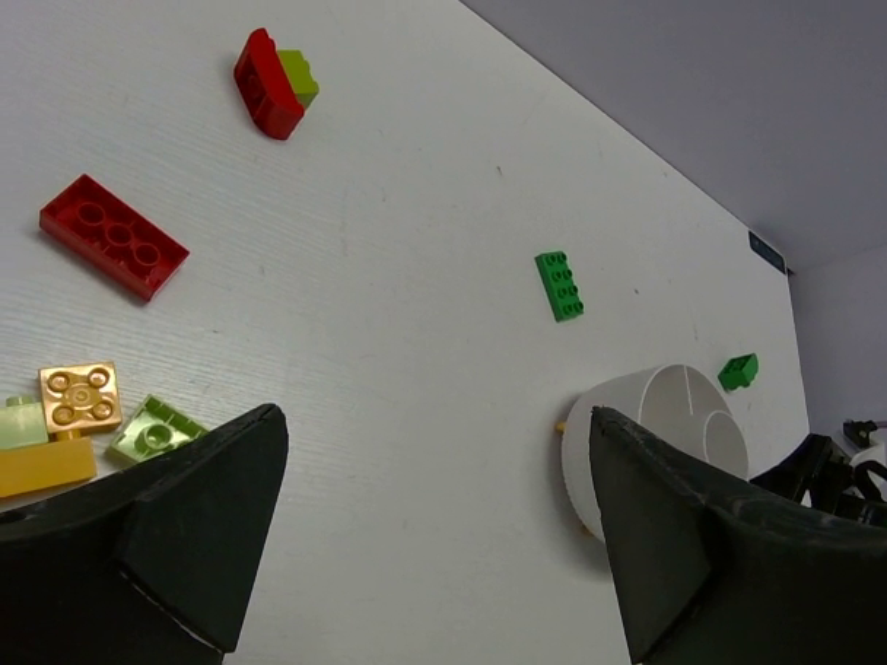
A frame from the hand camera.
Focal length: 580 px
Given the gripper's current pointing direction, how far ahead of the fingertips is the green lego seen at x=556, y=273?
Answer:
312 mm
Given the gripper's current pointing direction, how far ahead of the fingertips is the yellow brick seen at x=34, y=467?
Answer:
35 mm
Tell me which way, left or right, the TCP should go for the green lego seen at x=556, y=273.
Answer:
right
Before grasping the yellow brick seen at x=34, y=467, does the gripper need to go left?
Answer:
yes
